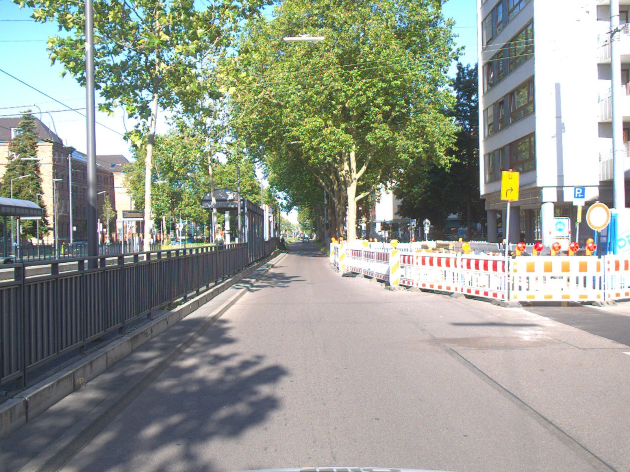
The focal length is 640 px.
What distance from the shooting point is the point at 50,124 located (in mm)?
25298

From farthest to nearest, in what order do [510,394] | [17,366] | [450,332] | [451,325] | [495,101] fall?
[495,101] > [451,325] > [450,332] > [510,394] > [17,366]

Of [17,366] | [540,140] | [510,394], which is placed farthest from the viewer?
[540,140]

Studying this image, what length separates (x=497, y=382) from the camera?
6882 mm

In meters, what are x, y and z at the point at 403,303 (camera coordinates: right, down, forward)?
(2.06, 1.48, 14.76)

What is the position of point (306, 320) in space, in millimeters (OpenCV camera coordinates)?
(-165, 1477, 11676)

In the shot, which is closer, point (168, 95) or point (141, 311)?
point (141, 311)

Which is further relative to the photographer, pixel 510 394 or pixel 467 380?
pixel 467 380

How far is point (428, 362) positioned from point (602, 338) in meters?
3.44

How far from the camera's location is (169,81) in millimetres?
10904

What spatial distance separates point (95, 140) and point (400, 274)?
13.1 m

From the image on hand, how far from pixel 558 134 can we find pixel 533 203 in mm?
5043

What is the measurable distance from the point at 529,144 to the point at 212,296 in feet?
78.4

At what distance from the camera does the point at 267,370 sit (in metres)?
7.39

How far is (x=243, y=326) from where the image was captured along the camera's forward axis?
10.8 m

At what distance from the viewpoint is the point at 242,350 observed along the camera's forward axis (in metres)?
8.63

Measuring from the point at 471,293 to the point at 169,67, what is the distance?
977 centimetres

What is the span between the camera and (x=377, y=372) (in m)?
7.32

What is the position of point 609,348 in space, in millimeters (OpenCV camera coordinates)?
(4073, 1481, 8785)

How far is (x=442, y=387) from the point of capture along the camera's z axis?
664cm

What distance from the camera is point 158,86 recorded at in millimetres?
11140

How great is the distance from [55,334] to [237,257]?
15.4 meters

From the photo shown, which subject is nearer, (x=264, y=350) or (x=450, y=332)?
(x=264, y=350)
